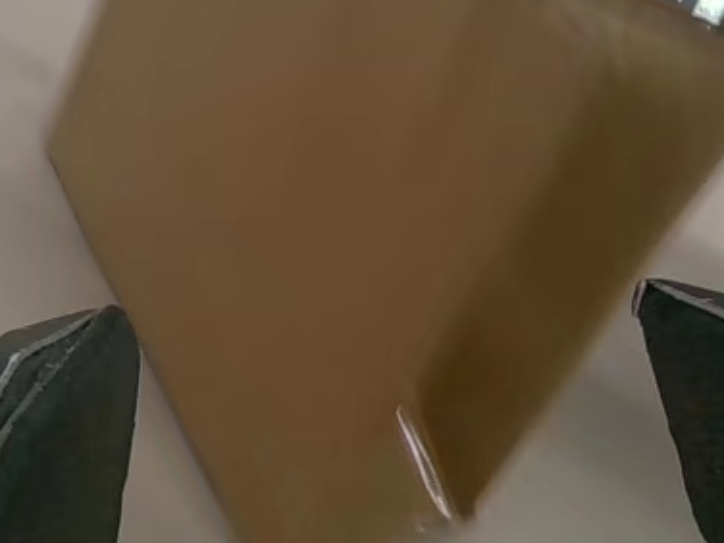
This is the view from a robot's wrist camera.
Along the camera's viewing axis, point (95, 538) is 7.9 cm out.
Between point (468, 520) and point (4, 183), the more distant from the lens is point (4, 183).
Straight-line distance, point (680, 362) to point (468, 520): 12.9 cm.
The distance from the camera to point (131, 405) is 9.5 cm.
In this image, the depth of point (657, 334) is roughly 10.0 cm.
The depth of point (680, 362) is 9.4 cm.
The distance separating point (95, 538) and point (131, 405) is roughly 2.0 cm.
The estimated depth of point (218, 515) from the camera is 19.0 cm.
